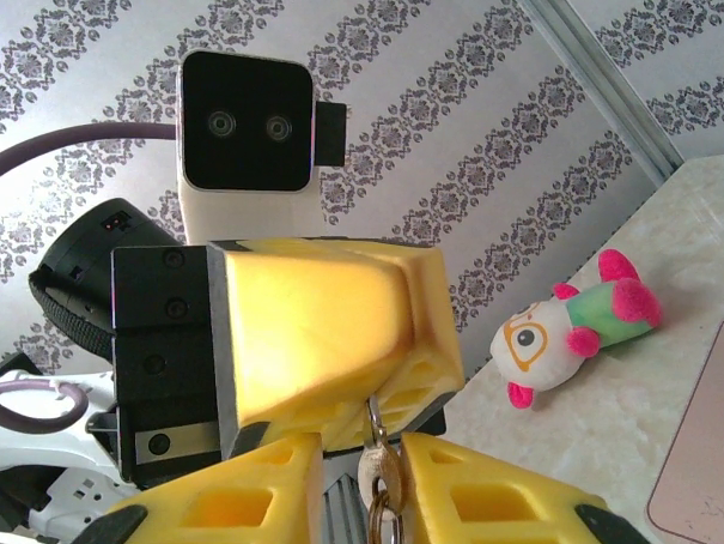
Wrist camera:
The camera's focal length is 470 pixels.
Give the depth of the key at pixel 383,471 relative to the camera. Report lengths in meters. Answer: 0.088m
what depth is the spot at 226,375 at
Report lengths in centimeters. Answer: 9.9cm
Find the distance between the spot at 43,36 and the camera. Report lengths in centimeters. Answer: 62.5cm
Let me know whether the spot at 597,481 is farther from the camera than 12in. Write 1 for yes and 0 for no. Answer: 1
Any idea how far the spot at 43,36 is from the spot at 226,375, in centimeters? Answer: 74.0cm
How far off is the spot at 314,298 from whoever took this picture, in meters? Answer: 0.084m
